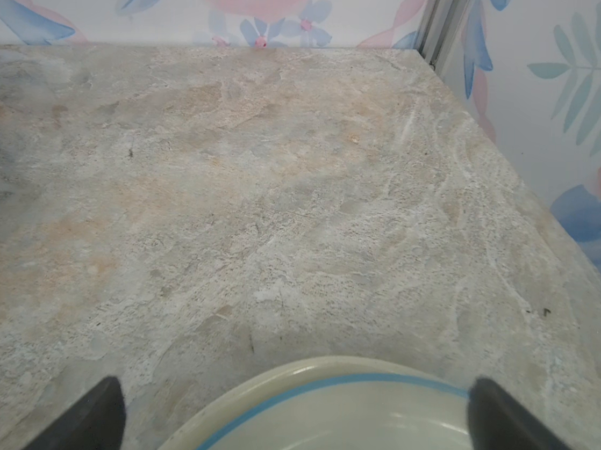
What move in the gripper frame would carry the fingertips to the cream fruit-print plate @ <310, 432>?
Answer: 0.3 in to the right, then 2.1 in down, then 0.9 in forward.
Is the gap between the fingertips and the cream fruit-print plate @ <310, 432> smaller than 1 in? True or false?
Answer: False.
